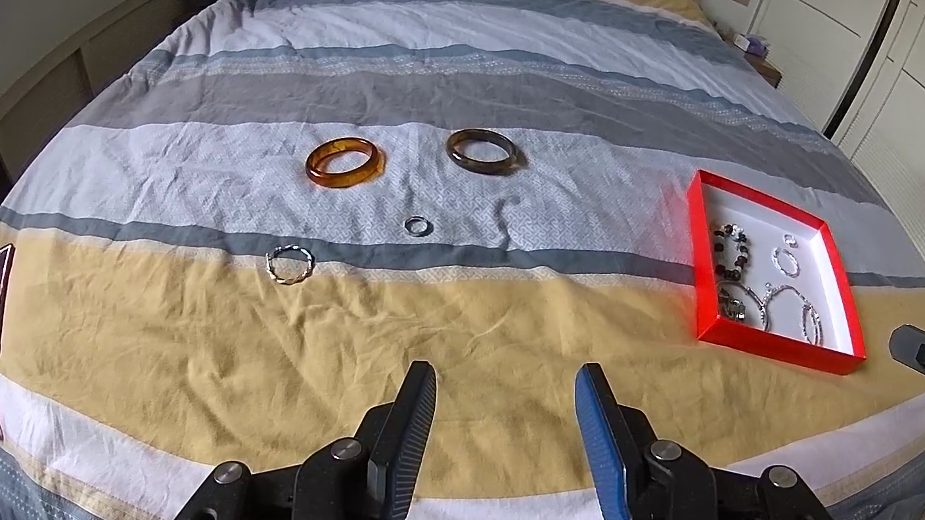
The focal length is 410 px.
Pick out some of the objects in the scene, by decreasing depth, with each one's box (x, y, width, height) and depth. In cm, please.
red box: [687, 170, 179, 205]; 43.2 cm
dark brown bangle: [446, 128, 76, 47]; 41.0 cm
amber bangle: [305, 137, 79, 51]; 36.7 cm
silver ring: [403, 215, 31, 23]; 33.8 cm

